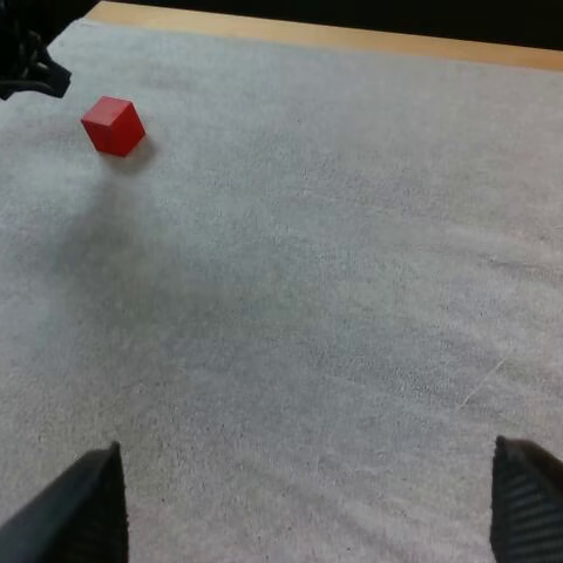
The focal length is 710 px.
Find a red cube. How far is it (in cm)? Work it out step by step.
Pixel: (114, 128)
Edge pixels: (94, 145), (133, 106)
Size in the image = √((133 - 94)² + (145 - 106)²) = 55 px
Actual size ≈ 5.6 cm
Distance from the camera = focal length × actual size / size in the image = 710 × 5.6 / 55 = 72.3 cm
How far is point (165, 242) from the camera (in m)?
0.628
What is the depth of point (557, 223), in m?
0.541
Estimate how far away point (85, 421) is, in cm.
52.8
